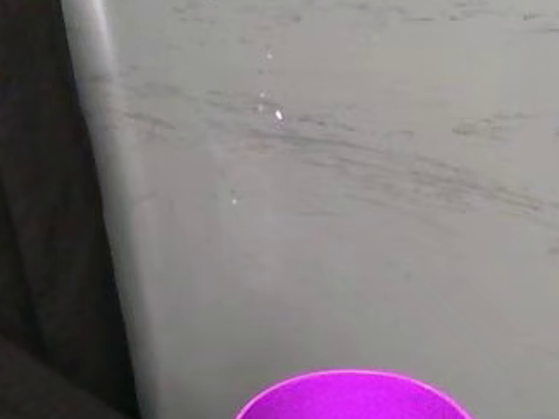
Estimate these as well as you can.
How far from the camera would you say pixel x=328, y=42 is in m? Depth: 0.633 m.
What's the z-distance of pixel x=40, y=262 from the camera in m? Its depth is about 0.858 m.
Judging from the image, how far is pixel x=439, y=104 from pixel x=180, y=257 in m? It's about 0.479 m.
Can you tell me which is farther away, pixel x=180, y=257 or pixel x=411, y=157? Looks like pixel x=180, y=257.
What depth does the camera see pixel x=439, y=104 at in m? 0.565 m.
what depth is pixel x=406, y=287 at
[m] Its depth is about 0.652 m.
